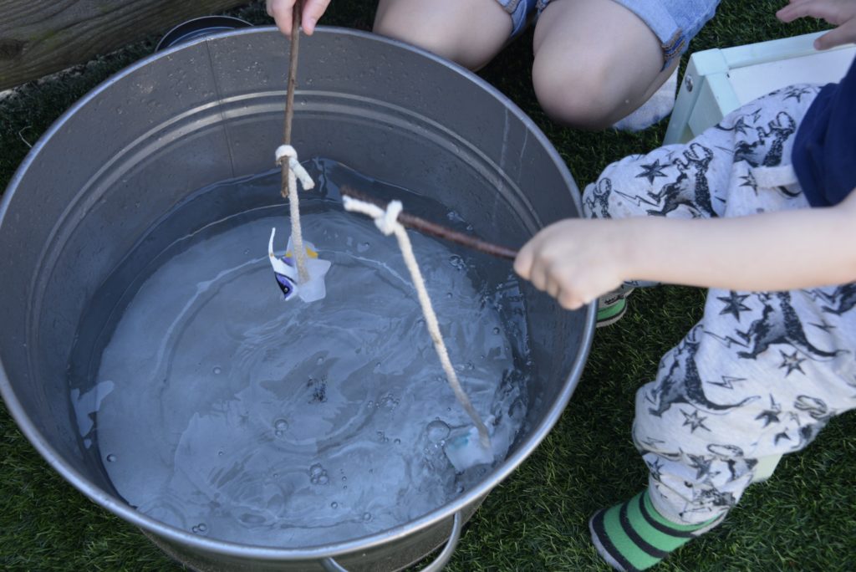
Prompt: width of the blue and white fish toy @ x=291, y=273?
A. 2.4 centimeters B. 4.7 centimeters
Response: B

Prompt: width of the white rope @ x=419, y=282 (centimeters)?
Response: 0.7 centimeters

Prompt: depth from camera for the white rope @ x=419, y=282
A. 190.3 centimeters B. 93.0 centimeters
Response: B

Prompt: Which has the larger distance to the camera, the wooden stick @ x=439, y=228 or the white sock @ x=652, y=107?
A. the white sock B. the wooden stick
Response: A

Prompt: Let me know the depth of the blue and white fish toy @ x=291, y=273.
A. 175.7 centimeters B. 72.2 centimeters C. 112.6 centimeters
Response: C

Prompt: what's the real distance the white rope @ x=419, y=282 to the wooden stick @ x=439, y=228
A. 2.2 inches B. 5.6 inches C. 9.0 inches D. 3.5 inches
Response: D

